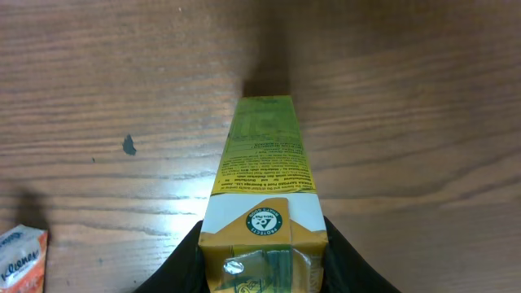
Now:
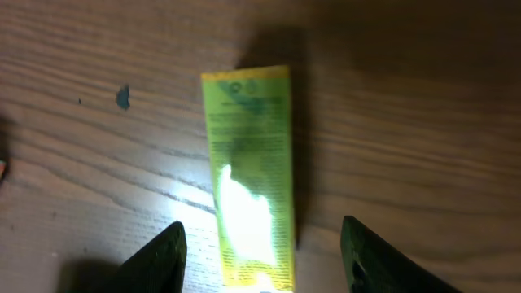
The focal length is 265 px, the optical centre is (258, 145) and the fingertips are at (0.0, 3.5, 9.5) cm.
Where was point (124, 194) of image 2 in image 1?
[154, 224]
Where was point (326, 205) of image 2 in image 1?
[320, 179]
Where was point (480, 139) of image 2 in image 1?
[420, 88]
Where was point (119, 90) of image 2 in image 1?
[123, 141]
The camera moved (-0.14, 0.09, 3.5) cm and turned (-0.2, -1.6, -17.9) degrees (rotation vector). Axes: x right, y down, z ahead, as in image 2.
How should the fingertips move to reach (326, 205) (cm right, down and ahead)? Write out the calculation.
Match in image 1: (320, 179)
Lens distortion: small
Corrected for the turn = (320, 179) rotated by (0.2, 1.6, 17.9) degrees = (314, 197)
Shift in x = 314 - 326 = -12 px
Pixels from centre = 314 - 258 = 56 px
Depth = (focal length * move right - pixels from centre * move ahead) / shift = (265 * (-0.14) - 56 * 3.5) / (-12) = (-37.1 - 196) / (-12) = -233.1 / (-12) = 19.4 cm
Right of the camera = (x - centre x) * depth / focal length = (326 - 258) * 19.4 / 265 = 5.0 cm
Down from the camera = (y - centre y) * depth / focal length = (205 - 145) * 19.4 / 265 = 4.4 cm
Offset = (right, down, depth) - fingertips = (5.0, 4.4, 19.4) - (0.0, 3.5, 9.5) = (5.0, 0.9, 9.9) cm
Would the fingertips close on that exact spot? no
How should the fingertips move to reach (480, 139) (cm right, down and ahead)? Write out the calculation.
Match in image 1: (420, 88)
Lens distortion: small
Corrected for the turn = (420, 88) rotated by (0.2, 1.6, 17.9) degrees = (440, 141)
Shift in x = 440 - 480 = -40 px
Pixels from centre = 440 - 258 = 182 px
Depth = (focal length * move right - pixels from centre * move ahead) / shift = (265 * (-0.14) - 182 * 3.5) / (-40) = (-37.1 - 637) / (-40) = -674.1 / (-40) = 16.9 cm
Right of the camera ~ 14.4 cm
Down from the camera ~ -0.4 cm
Offset = (right, down, depth) - fingertips = (14.4, -0.4, 16.9) - (0.0, 3.5, 9.5) = (14.4, -3.9, 7.4) cm
Would the fingertips close on that exact spot? no
